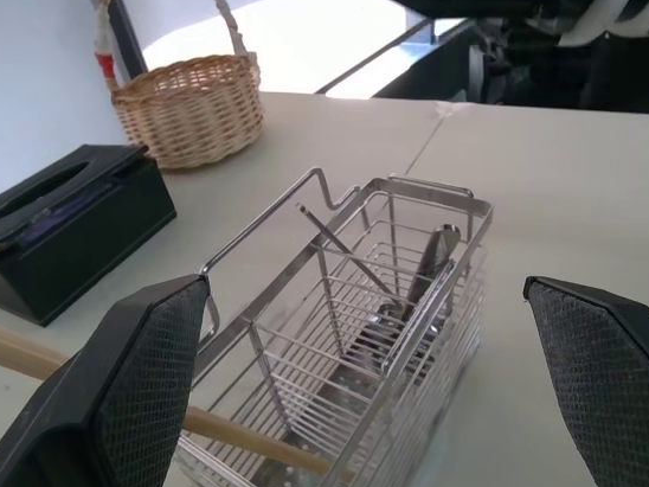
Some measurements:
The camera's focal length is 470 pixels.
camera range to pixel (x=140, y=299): 3.1 in
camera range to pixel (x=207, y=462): 6.2 in
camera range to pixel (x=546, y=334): 3.8 in
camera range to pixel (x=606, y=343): 2.9 in
